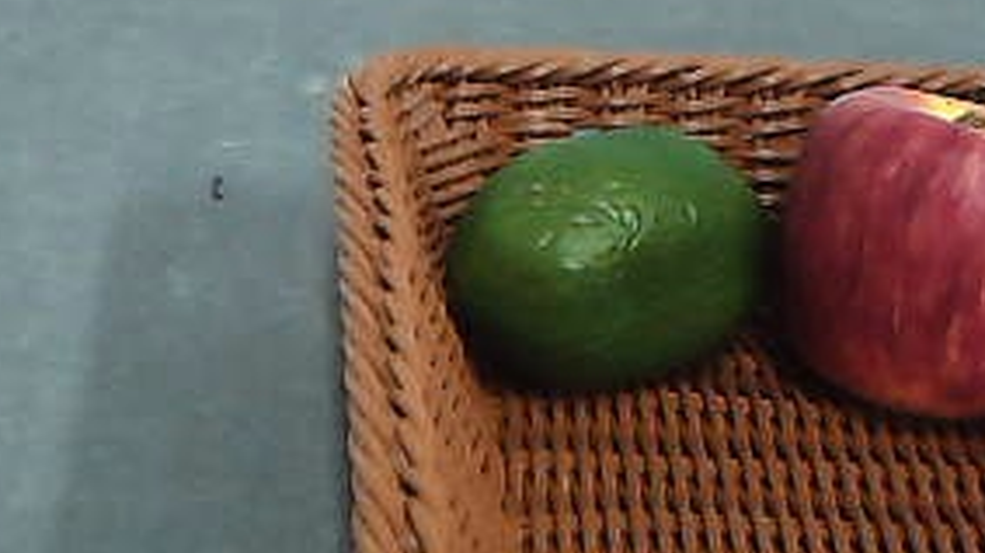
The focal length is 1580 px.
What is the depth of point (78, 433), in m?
0.363
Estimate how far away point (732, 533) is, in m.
0.326
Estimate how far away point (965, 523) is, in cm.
33.5
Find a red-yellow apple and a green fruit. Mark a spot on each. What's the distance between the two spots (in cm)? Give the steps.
Red-yellow apple: at (948, 227), depth ≈ 32.8 cm
Green fruit: at (607, 248), depth ≈ 33.6 cm
Gap across the image ≈ 6.9 cm
Depth gap = 33.6 - 32.8 = 0.8 cm
Total distance = √(gap across the image² + depth gap²) = √(6.9² + 0.8²) = 6.9 cm
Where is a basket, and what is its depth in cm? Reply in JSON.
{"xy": [530, 526], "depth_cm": 32.4}
